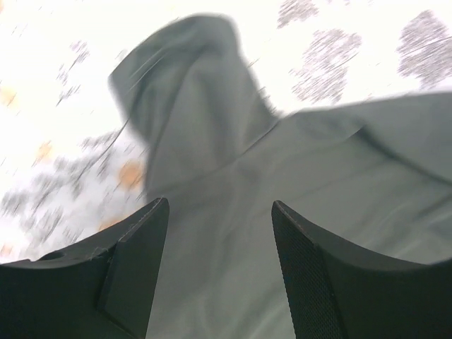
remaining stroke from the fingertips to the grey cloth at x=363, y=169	7.6 cm
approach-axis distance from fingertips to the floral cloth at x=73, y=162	6.1 cm
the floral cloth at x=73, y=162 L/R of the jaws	Left
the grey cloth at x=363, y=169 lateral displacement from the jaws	Right: 12.6 cm
